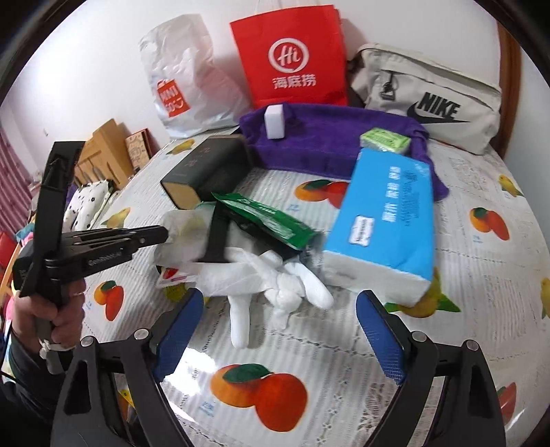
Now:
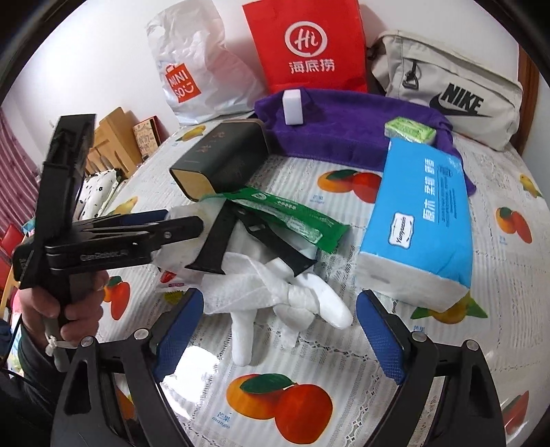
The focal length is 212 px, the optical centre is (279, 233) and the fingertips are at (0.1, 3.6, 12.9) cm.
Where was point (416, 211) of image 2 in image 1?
[376, 214]
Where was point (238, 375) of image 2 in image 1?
[221, 366]
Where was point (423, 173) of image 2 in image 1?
[387, 179]
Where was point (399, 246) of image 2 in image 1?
[359, 244]
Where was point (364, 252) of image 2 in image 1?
[327, 251]
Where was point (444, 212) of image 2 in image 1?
[406, 213]
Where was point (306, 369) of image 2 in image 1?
[281, 359]
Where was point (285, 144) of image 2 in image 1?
[266, 158]
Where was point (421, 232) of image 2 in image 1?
[380, 232]
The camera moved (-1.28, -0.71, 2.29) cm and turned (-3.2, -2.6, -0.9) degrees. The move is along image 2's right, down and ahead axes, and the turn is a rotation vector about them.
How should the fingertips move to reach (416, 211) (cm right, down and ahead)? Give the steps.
Same point in image 1: (376, 214)
Lens distortion: too large to triangulate
Depth by eye: about 12.9 cm
Right of the camera: about 9.8 cm
Down from the camera: about -1.6 cm
Offset = (right, down, depth) - fingertips = (9.8, -1.6, 12.9) - (0.1, 3.6, 12.9) = (9.7, -5.2, 0.0) cm
Between the fingers? no
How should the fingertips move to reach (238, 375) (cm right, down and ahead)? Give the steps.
Same point in image 1: (221, 366)
Lens distortion: too large to triangulate
Depth by eye: about 14.1 cm
Right of the camera: about -3.3 cm
Down from the camera: about 11.5 cm
Offset = (right, down, depth) - fingertips = (-3.3, 11.5, 14.1) - (0.1, 3.6, 12.9) = (-3.4, 7.9, 1.2) cm
Between the fingers? no
